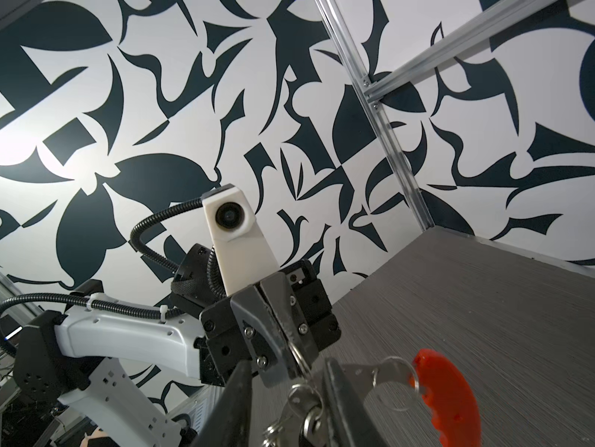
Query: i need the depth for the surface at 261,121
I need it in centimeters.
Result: 66.1
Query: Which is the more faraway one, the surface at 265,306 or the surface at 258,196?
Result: surface at 258,196
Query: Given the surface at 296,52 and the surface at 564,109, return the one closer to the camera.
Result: surface at 564,109
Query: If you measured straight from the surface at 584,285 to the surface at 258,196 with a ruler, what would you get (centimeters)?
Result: 65.3
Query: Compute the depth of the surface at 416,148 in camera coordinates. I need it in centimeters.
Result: 67.5
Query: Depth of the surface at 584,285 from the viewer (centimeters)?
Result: 41.4
